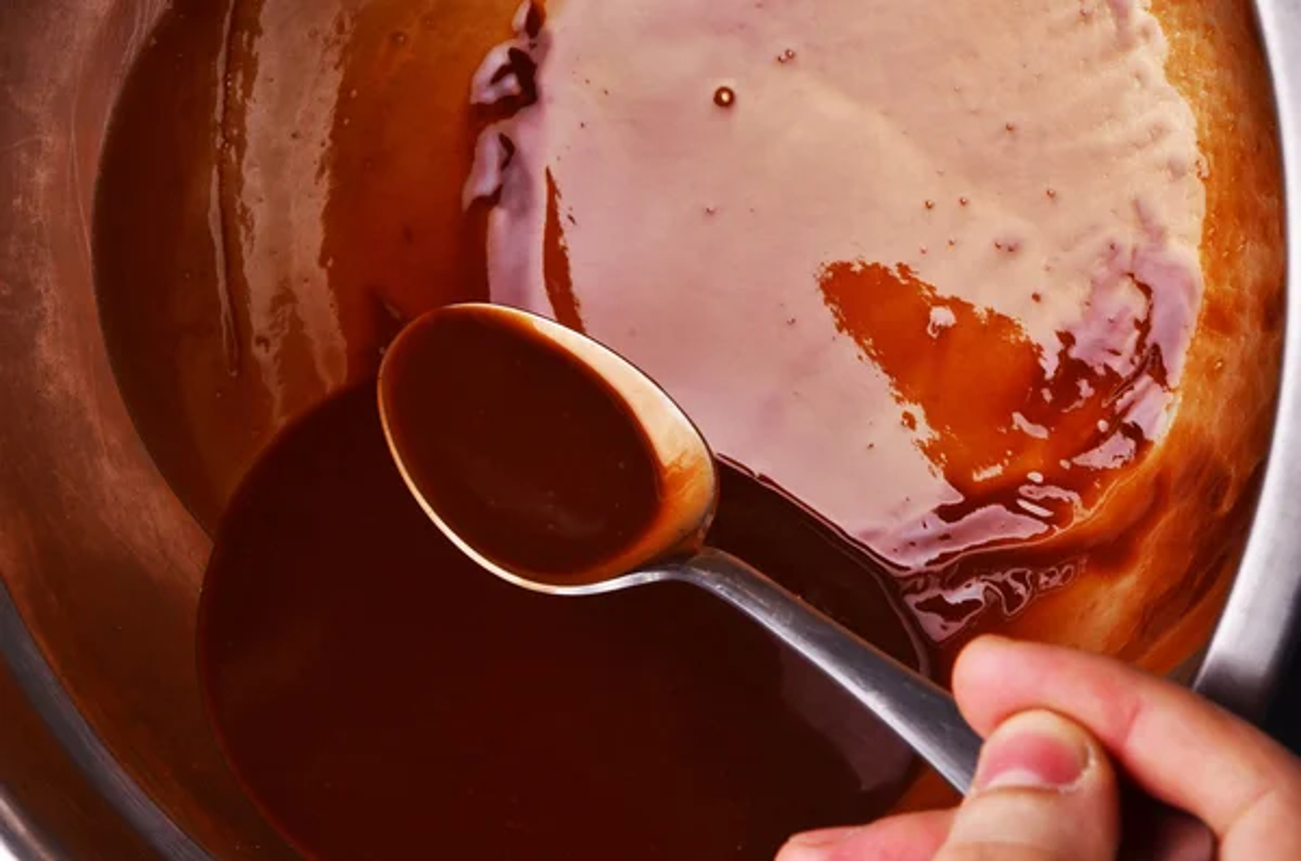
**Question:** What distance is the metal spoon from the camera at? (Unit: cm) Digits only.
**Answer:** 32.4

